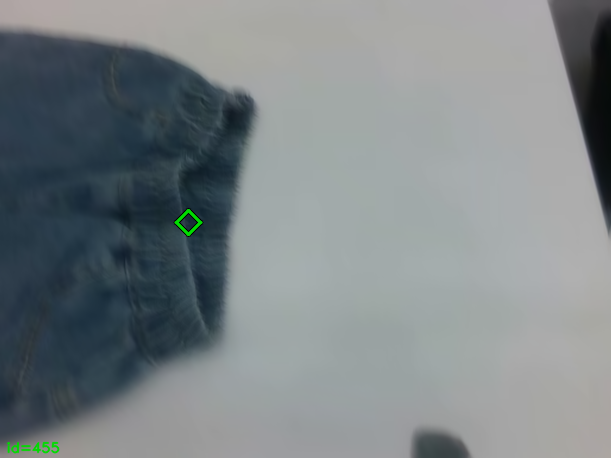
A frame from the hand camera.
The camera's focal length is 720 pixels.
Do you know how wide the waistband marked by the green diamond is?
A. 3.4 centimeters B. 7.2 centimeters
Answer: B.
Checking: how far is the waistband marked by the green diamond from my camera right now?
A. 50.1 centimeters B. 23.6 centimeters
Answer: A.
